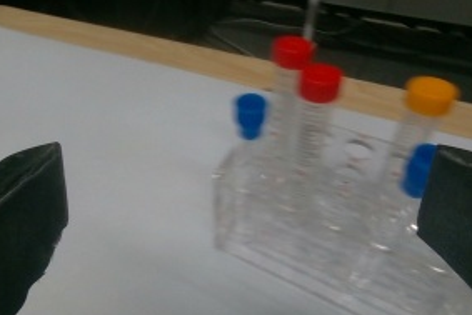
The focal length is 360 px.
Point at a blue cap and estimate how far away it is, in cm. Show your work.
Pixel: (251, 102)
Edge pixels: (251, 94), (251, 139)
Apparent size = 139 - 94 = 45 px
Physical size ~ 2.2 cm
Distance = focal length * physical size / apparent size = 360 * 2.2 / 45 = 17.6 cm
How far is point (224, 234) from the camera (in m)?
0.238
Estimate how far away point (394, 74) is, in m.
1.576
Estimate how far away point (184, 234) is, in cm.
25.4
